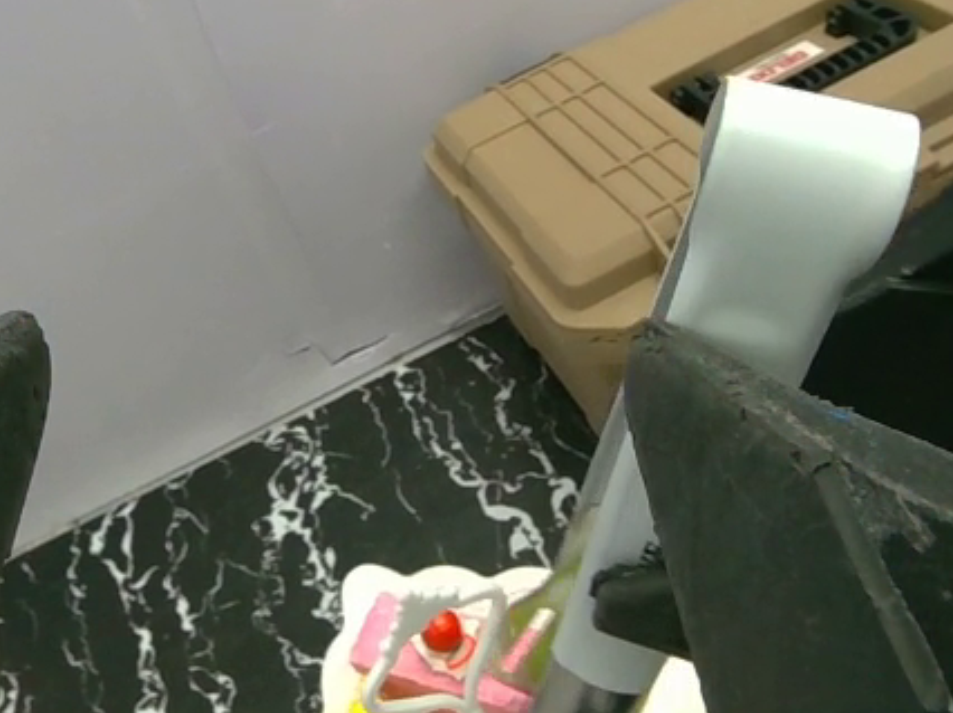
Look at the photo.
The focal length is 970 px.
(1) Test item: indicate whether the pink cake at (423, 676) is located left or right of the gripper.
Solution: right
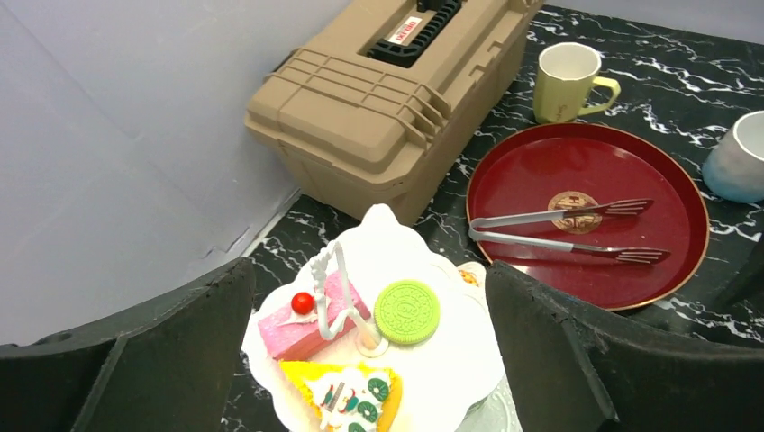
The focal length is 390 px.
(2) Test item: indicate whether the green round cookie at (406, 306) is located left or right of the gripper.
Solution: right
